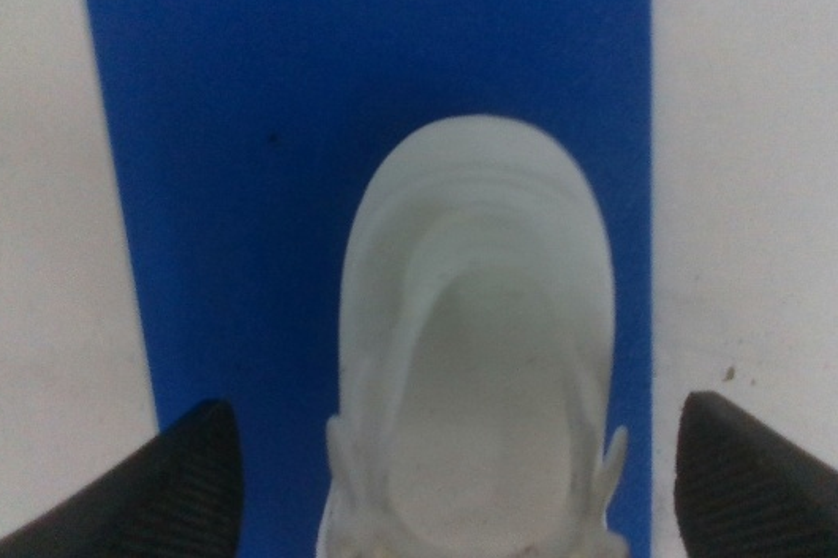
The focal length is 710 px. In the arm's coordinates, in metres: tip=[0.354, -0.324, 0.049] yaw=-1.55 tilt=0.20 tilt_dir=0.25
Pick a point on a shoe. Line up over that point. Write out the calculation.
Shoe: pixel (471, 353)
Going straight down, the gripper lands at: (464, 422)
Offset right in the picture ≈ 0.002 m
Offset up in the picture ≈ 0.013 m
Picture right, in the arm's axes = (cos(yaw), sin(yaw)) = (cos(-1.55), sin(-1.55)) = (0.021, -1.000)
Picture up, in the arm's axes = (-sin(yaw), cos(yaw)) = (1.000, 0.021)
Move = offset right × picture right + offset up × picture up = 0.002 × (0.021, -1.000) + 0.013 × (1.000, 0.021) = (0.013, -0.002) m
Target = tip + move = (0.354, -0.324) + (0.013, -0.002) = (0.367, -0.326) m
Distance to move = √(0.013² + (-0.002)²) = 0.013 m
Lined up to begin with (within 0.02 m)? 0.013 < 0.02, so yes
